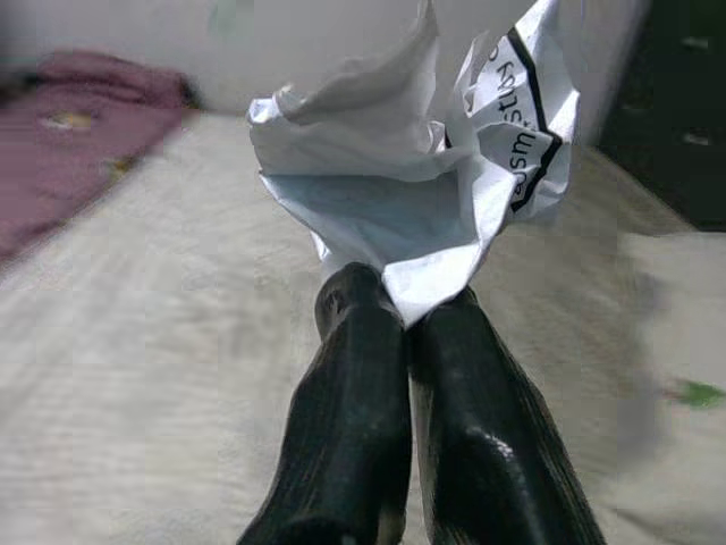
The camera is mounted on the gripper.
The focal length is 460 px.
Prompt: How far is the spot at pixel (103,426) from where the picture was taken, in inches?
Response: 20.0

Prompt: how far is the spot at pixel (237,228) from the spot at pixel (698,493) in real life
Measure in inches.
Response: 29.4

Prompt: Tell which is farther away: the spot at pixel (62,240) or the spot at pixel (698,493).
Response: spot at pixel (62,240)

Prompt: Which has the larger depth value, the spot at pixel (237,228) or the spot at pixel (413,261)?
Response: spot at pixel (237,228)

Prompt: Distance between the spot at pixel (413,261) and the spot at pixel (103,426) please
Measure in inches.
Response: 21.3

